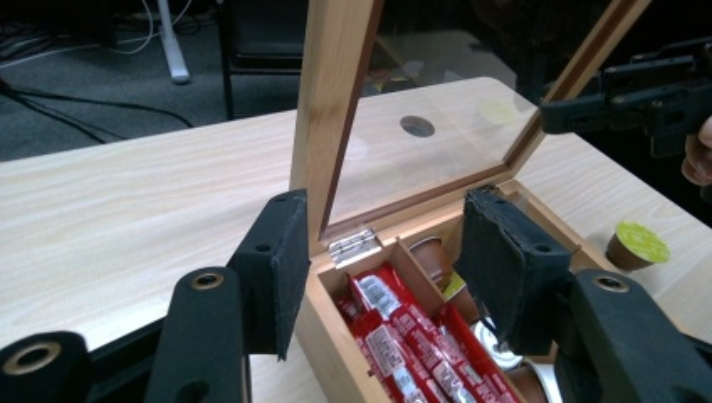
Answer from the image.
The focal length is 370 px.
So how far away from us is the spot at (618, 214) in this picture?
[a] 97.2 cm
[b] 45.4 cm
b
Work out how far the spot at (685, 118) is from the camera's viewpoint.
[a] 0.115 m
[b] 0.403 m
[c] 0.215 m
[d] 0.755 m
c
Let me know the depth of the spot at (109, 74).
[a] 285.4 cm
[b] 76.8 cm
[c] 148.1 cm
c
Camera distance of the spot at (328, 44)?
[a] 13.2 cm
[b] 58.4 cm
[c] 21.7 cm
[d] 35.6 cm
a
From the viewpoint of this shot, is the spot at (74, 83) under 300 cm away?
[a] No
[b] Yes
b
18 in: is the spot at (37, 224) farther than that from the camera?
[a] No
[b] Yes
a
